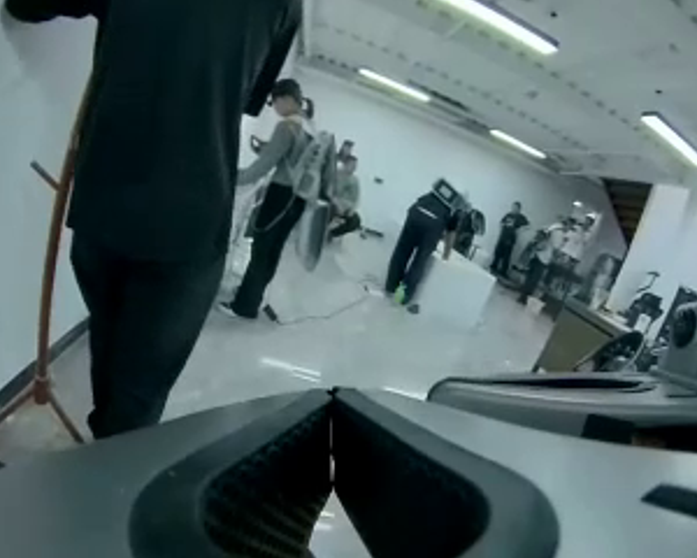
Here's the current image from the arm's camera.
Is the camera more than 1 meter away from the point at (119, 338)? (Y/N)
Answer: N
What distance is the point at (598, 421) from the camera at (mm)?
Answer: About 102 millimeters from the camera.
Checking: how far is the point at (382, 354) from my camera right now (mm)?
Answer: About 2416 millimeters from the camera.
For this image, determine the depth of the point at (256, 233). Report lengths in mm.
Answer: It's roughly 2081 millimeters from the lens.
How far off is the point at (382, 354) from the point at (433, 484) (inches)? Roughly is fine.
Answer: ~95 inches
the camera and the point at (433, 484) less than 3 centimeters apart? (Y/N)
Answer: N
